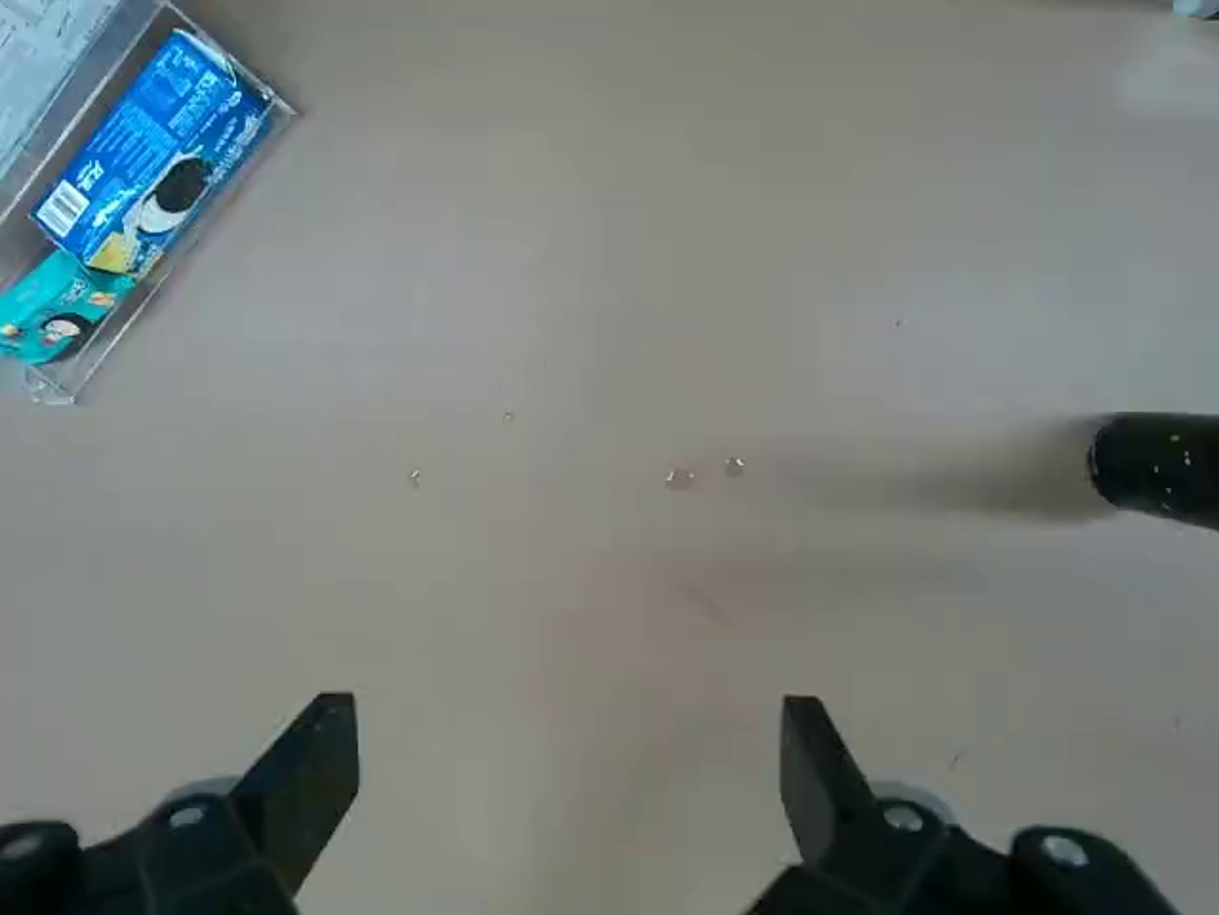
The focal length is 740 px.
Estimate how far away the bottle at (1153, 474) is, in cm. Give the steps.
Real span ≈ 8.1 cm
Endpoints: (1153, 414), (1153, 513)
Apparent span = 513 − 414 = 99 px
Distance from the camera = focal length × real span / apparent span = 740 × 8.1 / 99 = 60.5 cm
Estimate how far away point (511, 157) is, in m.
0.605
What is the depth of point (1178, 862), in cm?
68.8
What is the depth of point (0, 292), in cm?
56.1
